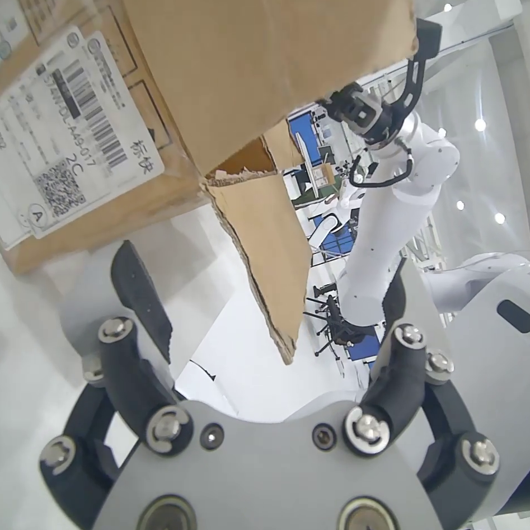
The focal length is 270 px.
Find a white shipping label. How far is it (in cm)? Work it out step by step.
Location: (67, 140)
Opposite edges: (19, 78), (89, 210)
Span in the image = sqrt((89 - 19)^2 + (210 - 78)^2) = 149 px
Actual span: about 7.5 cm
Depth = focal length * actual span / span in the image = 270 * 7.5 / 149 = 13.6 cm
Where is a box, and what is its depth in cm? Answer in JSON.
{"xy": [214, 79], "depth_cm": 10.5}
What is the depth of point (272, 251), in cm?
21.1
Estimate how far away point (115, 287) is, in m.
0.088
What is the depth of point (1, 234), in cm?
16.3
